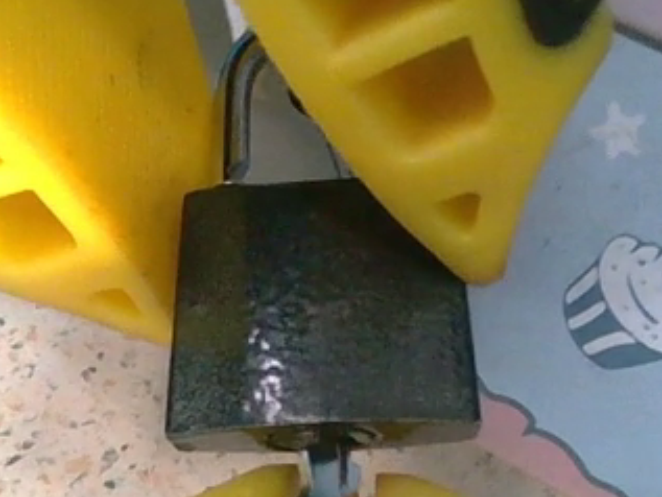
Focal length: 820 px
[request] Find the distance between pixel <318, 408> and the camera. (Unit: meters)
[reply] 0.082 meters
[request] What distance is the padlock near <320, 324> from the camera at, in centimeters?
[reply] 8.4 centimeters
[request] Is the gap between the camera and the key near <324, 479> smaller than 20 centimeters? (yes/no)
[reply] Yes
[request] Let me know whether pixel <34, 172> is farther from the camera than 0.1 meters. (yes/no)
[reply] No
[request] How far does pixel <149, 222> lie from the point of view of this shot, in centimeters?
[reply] 8.8 centimeters
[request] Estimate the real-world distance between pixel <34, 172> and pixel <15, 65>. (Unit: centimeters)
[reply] 1.0 centimeters
